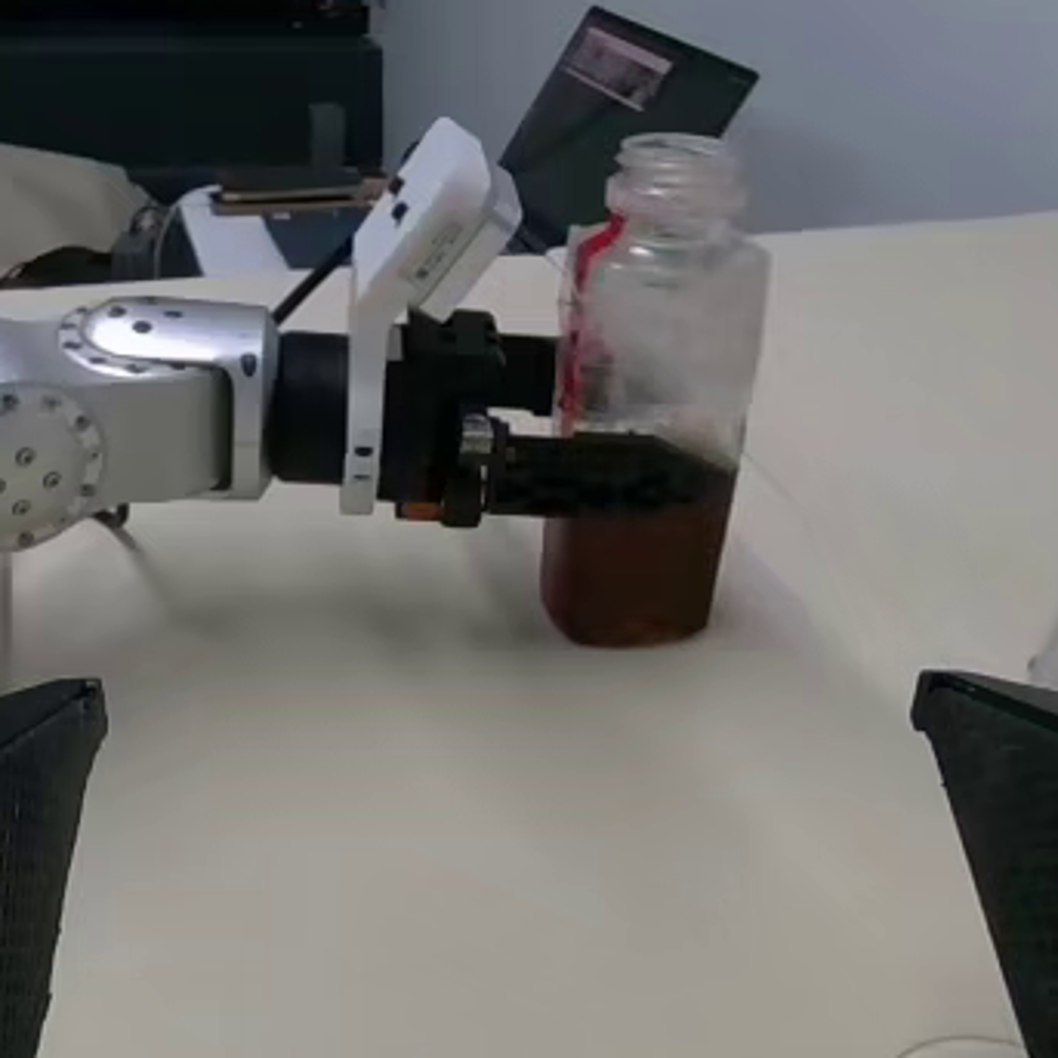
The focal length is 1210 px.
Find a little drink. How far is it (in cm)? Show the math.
Position in the image: (633, 547)
Opposite edges: (638, 644), (679, 136)
Span in the image = sqrt((679 - 638)^2 + (644 - 136)^2) = 510 px
True span ≈ 16.1 cm
Distance from the camera = focal length * true span / span in the image = 1210 * 16.1 / 510 = 38.2 cm
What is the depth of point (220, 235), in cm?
89.8
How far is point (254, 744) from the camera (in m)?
0.364
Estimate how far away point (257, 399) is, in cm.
37.7
